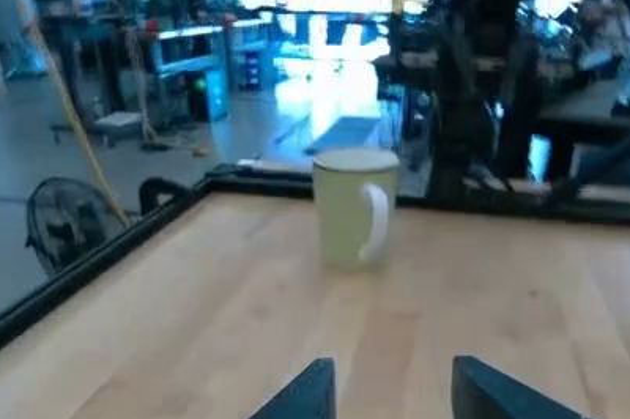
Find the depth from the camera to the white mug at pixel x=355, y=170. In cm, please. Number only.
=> 51.8
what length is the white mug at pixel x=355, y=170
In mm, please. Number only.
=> 132
